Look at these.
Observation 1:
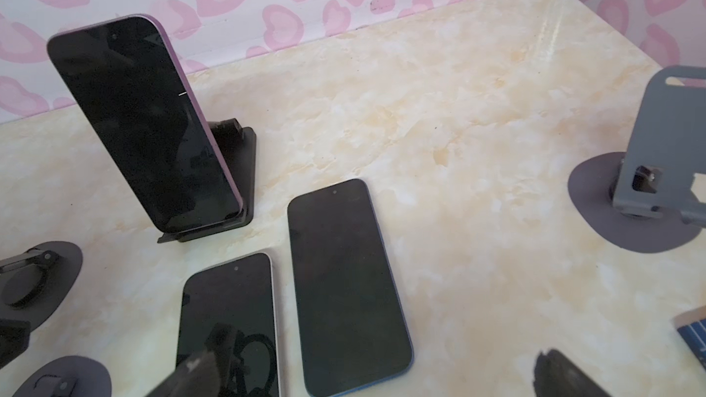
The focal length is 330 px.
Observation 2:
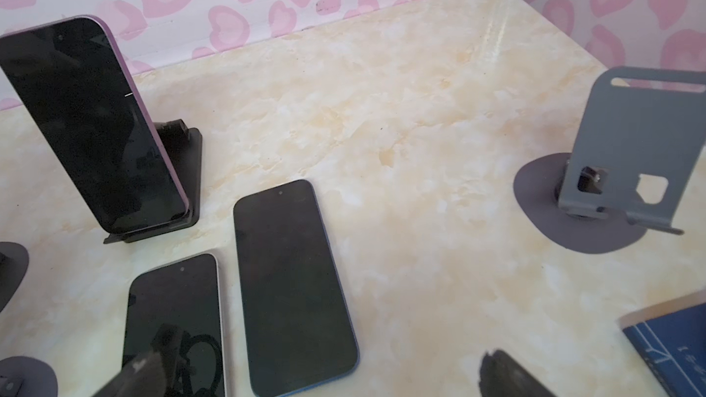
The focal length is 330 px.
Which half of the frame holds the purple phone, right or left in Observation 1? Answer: left
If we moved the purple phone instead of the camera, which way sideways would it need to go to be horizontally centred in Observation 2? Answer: right
